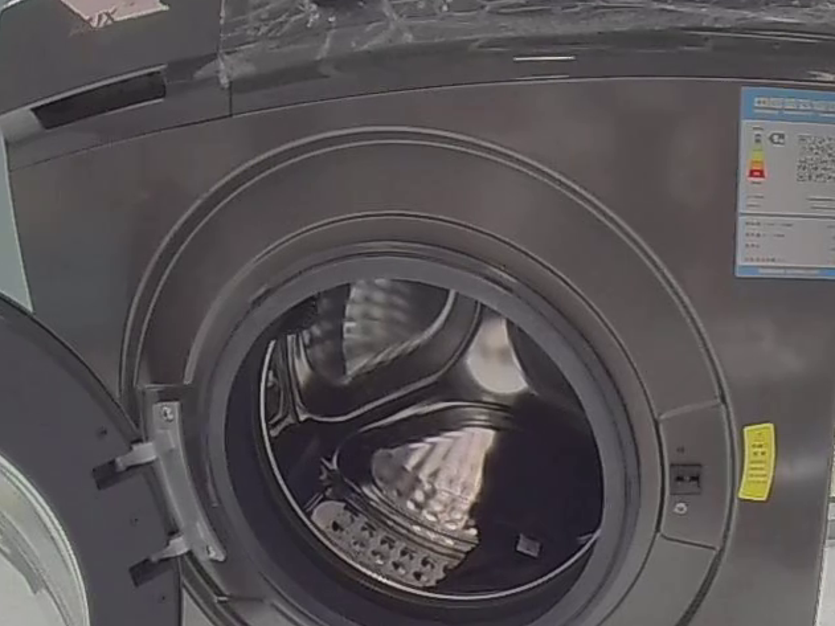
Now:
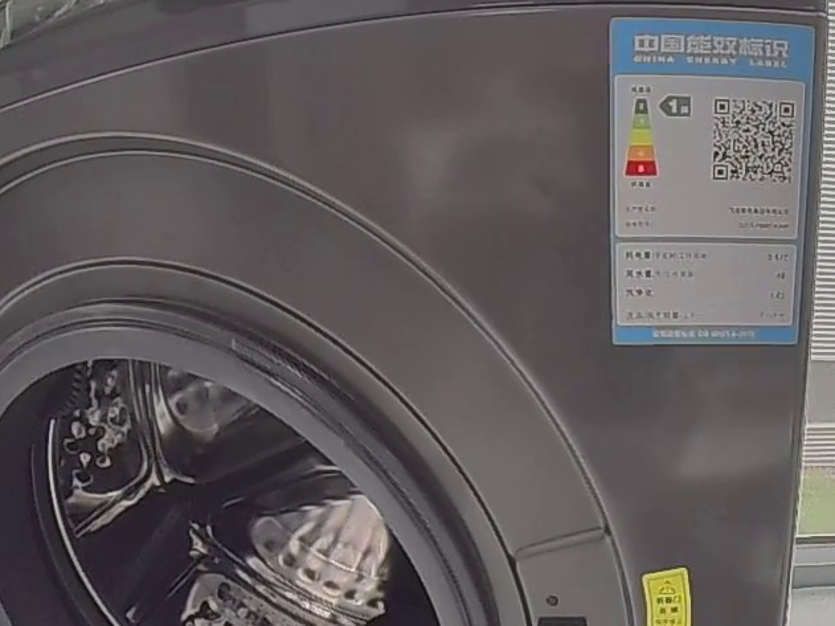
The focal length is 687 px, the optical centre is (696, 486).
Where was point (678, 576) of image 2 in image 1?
[767, 428]
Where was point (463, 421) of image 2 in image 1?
[634, 325]
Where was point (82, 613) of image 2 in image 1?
[274, 497]
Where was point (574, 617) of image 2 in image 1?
[694, 462]
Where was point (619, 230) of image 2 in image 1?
[742, 209]
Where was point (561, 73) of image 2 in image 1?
[711, 116]
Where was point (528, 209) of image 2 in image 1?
[688, 194]
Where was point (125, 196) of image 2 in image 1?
[409, 170]
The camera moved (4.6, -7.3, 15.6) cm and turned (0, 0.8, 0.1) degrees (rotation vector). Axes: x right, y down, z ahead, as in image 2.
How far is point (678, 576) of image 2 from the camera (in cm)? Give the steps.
In image 1: (767, 428)
Lens distortion: small
With the camera's turn undone = (767, 428) rotated by (0, -0.8, -0.1) degrees = (757, 428)
Shift in y = 428 - 576 = -148 px
Pixels from centre = 428 - 486 = -58 px
Depth = (focal length * move down - pixels from centre * move ahead) / shift = (687 * (-7.3) - (-58) * 15.6) / (-148) = (-5015.1 - (-904.8)) / (-148) = -4110.3 / (-148) = 27.8 cm
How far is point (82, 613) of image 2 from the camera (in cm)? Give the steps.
In image 1: (274, 497)
Lens distortion: too large to triangulate
Depth: about 35.0 cm
